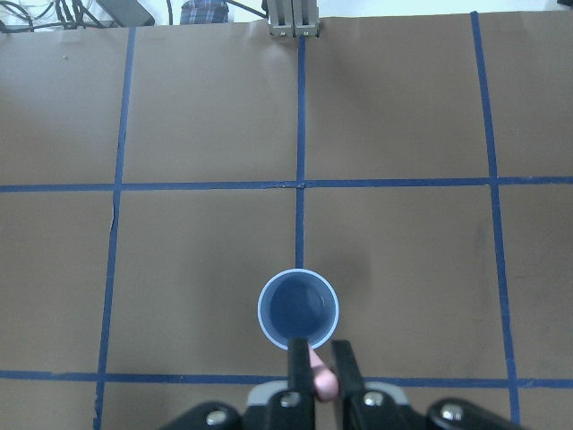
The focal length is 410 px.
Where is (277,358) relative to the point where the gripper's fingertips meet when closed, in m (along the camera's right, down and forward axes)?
(-0.028, 0.115, 0.335)

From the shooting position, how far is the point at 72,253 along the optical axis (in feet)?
1.768

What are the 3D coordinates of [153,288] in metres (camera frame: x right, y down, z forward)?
(-0.174, 0.096, 0.522)

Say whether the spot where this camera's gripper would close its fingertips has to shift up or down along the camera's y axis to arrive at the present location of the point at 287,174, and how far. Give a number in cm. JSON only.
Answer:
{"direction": "up", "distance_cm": 11.0}

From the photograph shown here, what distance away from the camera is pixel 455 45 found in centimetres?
55.8

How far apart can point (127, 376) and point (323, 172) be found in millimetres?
350

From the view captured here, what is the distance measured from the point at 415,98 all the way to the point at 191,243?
34.9 cm

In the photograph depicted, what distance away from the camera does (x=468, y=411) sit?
10.5 centimetres

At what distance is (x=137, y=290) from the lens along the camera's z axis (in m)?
0.523

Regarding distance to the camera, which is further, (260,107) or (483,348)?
(260,107)

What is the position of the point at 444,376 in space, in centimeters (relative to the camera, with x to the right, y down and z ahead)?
(17.6, 19.0, 47.7)

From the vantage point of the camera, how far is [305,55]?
571 millimetres

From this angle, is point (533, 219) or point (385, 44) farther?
point (385, 44)

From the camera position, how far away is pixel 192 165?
55.1 centimetres

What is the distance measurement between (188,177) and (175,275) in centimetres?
12.8

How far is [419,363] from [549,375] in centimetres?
14.6

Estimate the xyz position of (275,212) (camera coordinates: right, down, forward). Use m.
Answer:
(-0.021, 0.001, 0.530)

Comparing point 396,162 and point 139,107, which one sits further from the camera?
point 139,107

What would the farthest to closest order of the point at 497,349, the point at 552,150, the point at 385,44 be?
the point at 385,44, the point at 552,150, the point at 497,349

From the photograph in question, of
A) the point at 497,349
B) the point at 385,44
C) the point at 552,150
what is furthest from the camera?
the point at 385,44

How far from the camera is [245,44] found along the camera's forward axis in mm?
581

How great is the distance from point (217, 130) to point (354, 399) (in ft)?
1.597

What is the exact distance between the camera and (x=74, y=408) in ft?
1.640

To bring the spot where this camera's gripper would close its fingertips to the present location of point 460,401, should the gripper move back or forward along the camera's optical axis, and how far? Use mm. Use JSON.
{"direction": "back", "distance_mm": 52}

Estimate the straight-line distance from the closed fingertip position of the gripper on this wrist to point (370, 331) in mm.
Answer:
353

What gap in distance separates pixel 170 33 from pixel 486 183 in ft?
1.568

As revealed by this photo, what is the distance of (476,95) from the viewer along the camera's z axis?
0.541 m
